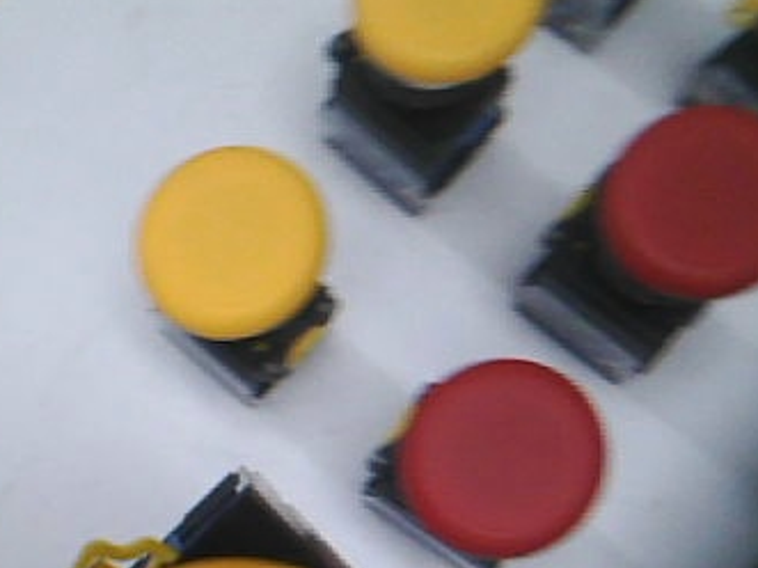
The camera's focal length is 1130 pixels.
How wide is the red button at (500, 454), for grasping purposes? 3.5 cm
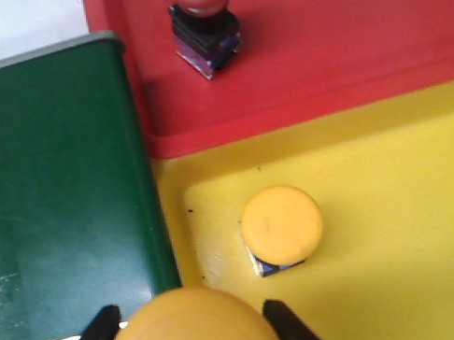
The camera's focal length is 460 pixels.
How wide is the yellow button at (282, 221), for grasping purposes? 3.7 cm
